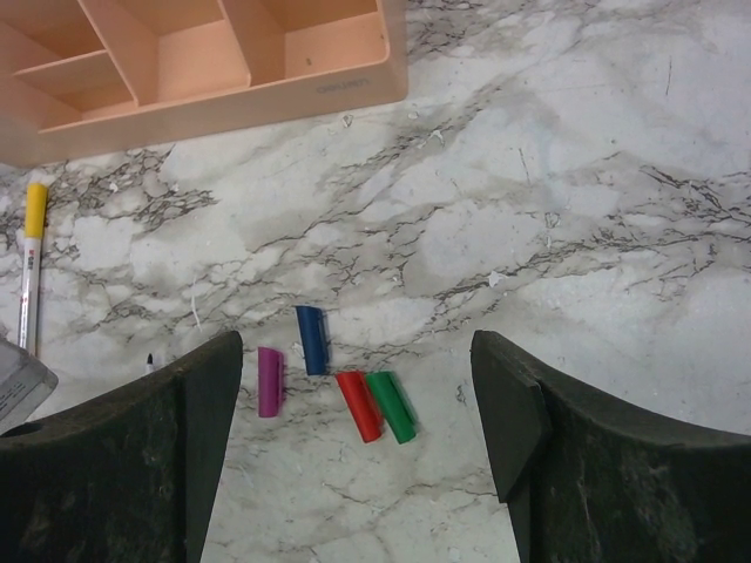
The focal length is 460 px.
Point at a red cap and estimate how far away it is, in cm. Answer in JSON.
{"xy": [353, 386], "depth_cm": 25.9}
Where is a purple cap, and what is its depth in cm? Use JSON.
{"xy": [270, 358], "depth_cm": 27.6}
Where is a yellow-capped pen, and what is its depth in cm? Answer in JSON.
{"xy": [38, 192], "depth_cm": 34.5}
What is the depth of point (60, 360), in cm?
33.5
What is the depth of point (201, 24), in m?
0.291
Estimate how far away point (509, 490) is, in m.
0.110
